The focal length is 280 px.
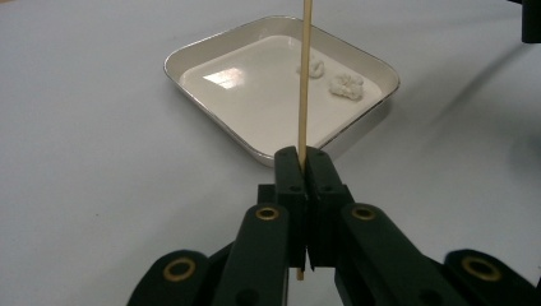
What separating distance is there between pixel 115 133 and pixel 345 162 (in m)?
0.16

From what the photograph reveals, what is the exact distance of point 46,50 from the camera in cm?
25.2

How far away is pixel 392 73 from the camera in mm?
229

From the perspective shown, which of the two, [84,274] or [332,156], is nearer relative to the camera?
[84,274]

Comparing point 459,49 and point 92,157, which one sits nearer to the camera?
point 92,157

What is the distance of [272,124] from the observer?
203mm

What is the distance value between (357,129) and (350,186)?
0.176 ft

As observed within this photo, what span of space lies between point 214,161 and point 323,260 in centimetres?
11.8

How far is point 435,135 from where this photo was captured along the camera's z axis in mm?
208

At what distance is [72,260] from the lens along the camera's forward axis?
13.7cm

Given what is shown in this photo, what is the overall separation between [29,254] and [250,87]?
0.17m

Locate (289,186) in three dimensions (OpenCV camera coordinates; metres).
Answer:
(0.005, 0.010, 0.081)

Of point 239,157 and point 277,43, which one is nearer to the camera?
point 239,157

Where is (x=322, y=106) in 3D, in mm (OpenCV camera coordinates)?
(41, -37, 219)

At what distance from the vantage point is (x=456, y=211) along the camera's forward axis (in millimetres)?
167

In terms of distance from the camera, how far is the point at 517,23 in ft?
1.12

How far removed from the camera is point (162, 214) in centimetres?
15.5

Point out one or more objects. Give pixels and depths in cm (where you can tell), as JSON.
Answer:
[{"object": "shallow white tray", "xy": [255, 96], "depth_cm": 22.3}, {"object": "thin wooden skewer", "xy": [304, 77]}]
